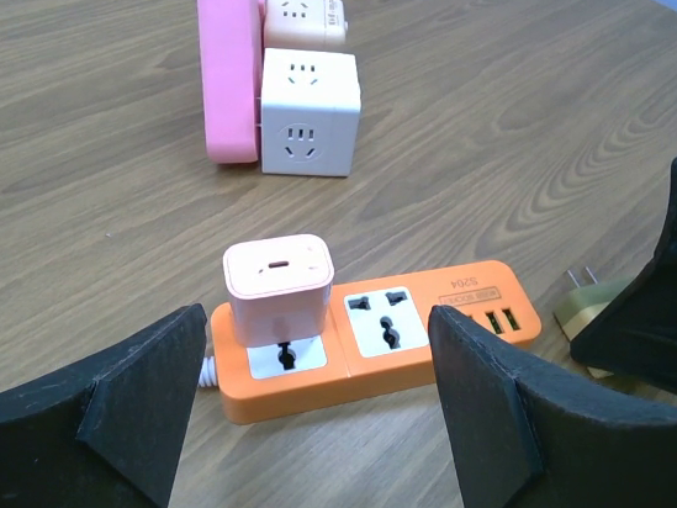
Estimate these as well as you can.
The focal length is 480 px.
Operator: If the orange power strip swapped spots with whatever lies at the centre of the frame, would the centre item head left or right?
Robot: right
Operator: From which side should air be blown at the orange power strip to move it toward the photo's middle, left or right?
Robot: right
